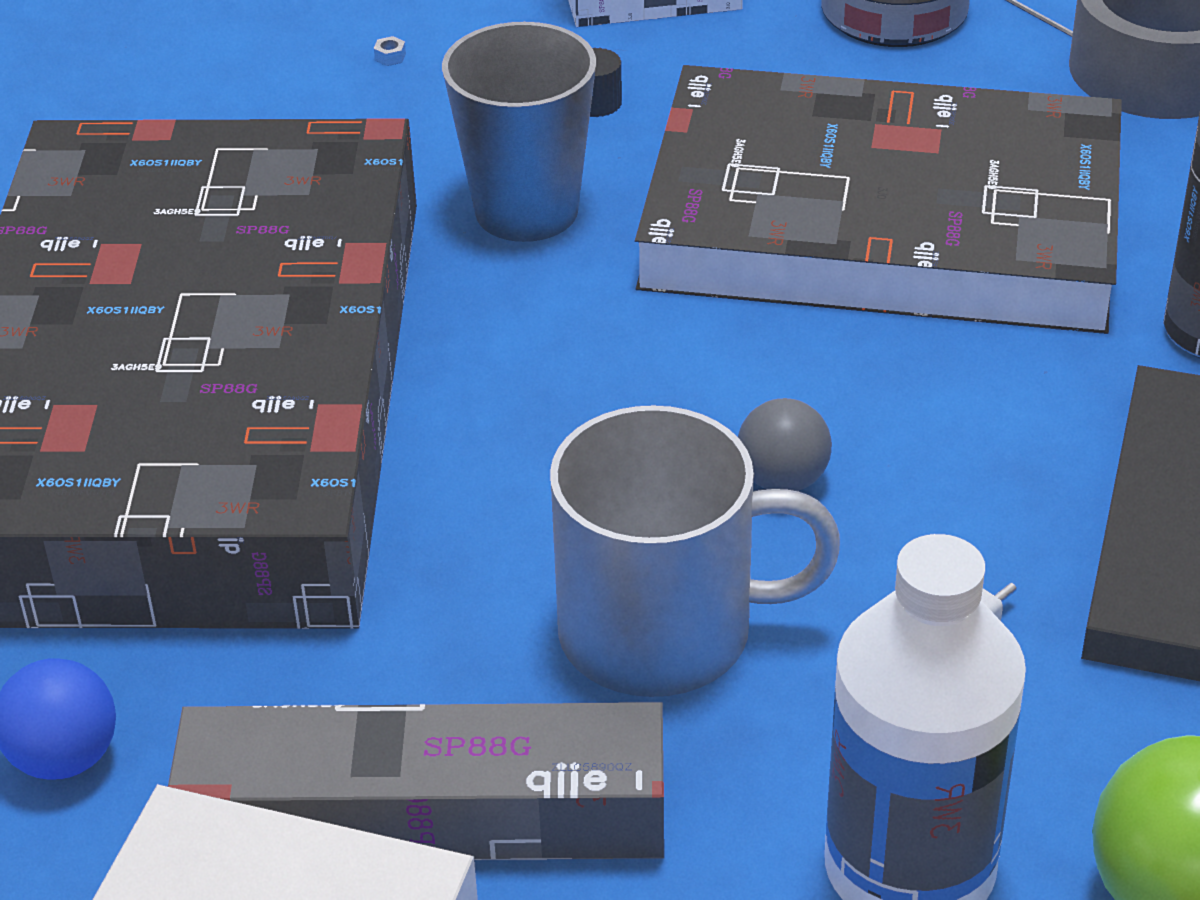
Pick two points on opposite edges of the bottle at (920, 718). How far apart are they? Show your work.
Real span ≈ 6.6 cm
Endpoints: (833, 712), (1017, 726)
Span in pixels = √((1017 − 833)² + (726 − 712)²) = 185 px
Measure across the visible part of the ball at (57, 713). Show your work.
Real span ≈ 4.7 cm
Endpoints: (57, 778), (58, 658)
Span in pixels = √((58 − 57)² + (778 − 658)²) = 120 px
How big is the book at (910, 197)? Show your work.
Real span ≈ 23.3 cm
Endpoints: (653, 173), (1117, 217)
Span in pixels = √((1117 − 653)² + (217 − 173)²) = 466 px
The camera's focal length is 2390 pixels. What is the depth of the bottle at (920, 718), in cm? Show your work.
Depth = focal length × real span ÷ span in pixels = 2390 × 6.6 ÷ 185 = 85.3 cm
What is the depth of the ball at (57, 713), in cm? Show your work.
Depth = focal length × real span ÷ span in pixels = 2390 × 4.7 ÷ 120 = 93.6 cm
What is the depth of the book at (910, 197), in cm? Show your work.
Depth = focal length × real span ÷ span in pixels = 2390 × 23.3 ÷ 466 = 119.5 cm
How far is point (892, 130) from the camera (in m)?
1.246
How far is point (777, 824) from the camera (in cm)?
94.6
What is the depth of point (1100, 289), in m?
1.152
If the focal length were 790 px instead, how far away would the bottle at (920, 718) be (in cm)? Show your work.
Depth = focal length × real span ÷ span in pixels = 790 × 6.6 ÷ 185 = 28.2 cm
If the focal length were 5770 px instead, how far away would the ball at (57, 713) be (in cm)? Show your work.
Depth = focal length × real span ÷ span in pixels = 5770 × 4.7 ÷ 120 = 226.0 cm
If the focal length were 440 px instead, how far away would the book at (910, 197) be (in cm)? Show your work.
Depth = focal length × real span ÷ span in pixels = 440 × 23.3 ÷ 466 = 22.0 cm
